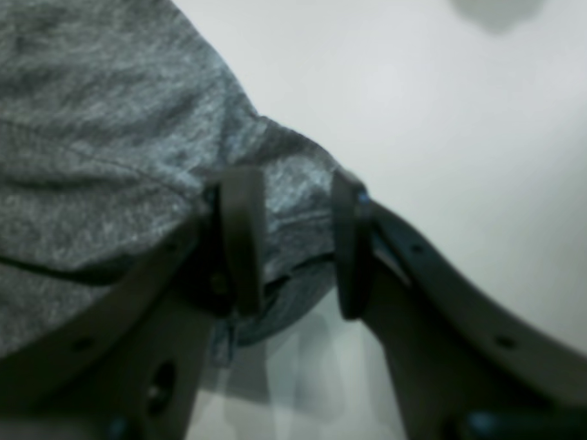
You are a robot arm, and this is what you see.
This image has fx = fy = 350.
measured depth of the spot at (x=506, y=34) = 21.7 centimetres
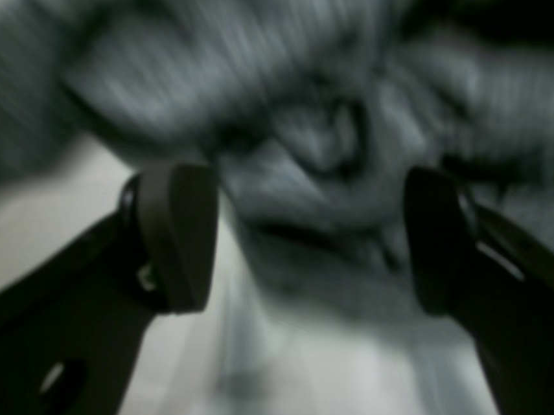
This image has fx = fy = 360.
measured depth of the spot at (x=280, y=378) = 13.4 centimetres
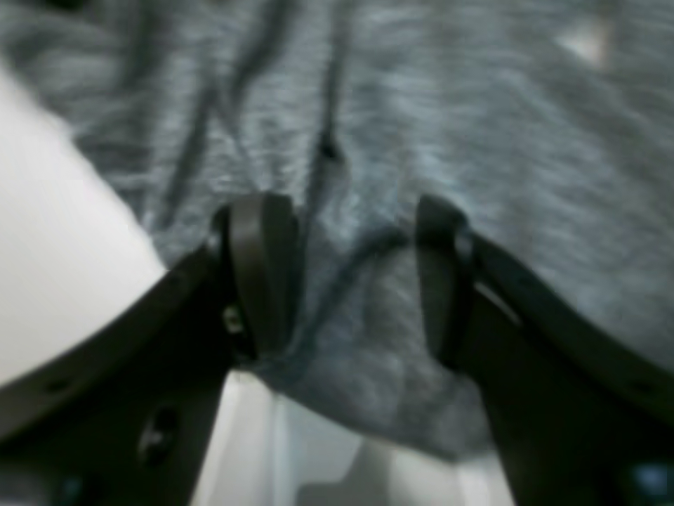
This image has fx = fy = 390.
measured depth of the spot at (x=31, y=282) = 11.9 centimetres
